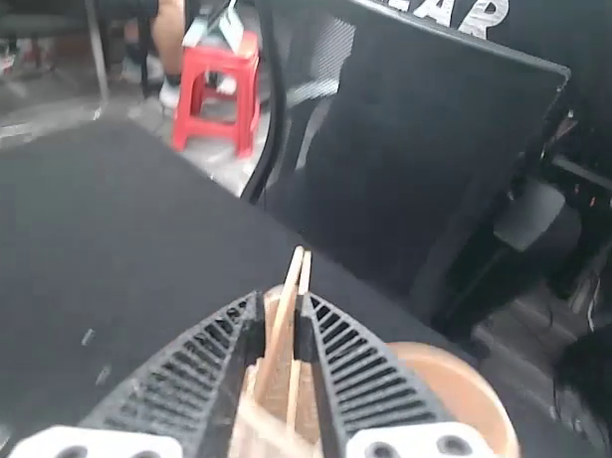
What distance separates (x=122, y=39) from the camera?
66.87 inches

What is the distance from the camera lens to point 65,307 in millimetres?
393

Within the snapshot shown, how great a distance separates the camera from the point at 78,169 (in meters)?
0.522

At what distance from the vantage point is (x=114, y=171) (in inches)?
20.82

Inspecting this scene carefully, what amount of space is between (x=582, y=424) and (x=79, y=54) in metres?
2.101

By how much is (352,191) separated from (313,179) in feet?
0.257

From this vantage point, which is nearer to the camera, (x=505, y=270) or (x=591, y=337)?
(x=505, y=270)

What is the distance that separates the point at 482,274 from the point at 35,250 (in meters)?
0.722

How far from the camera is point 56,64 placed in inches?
69.99

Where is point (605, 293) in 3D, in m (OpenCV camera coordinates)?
(0.869, 0.188, 1.333)

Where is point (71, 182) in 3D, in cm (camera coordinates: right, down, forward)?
(-26.4, -5.3, 50.5)

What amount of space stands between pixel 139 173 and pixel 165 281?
0.550ft

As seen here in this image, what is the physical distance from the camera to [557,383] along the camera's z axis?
1201 mm

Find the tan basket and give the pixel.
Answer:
[466, 389]

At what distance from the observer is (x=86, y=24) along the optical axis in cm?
146.9

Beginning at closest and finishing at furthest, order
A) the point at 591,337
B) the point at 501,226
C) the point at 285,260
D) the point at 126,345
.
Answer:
the point at 126,345, the point at 285,260, the point at 501,226, the point at 591,337

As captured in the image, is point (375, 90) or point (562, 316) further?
point (562, 316)

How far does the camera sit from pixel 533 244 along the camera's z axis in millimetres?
788
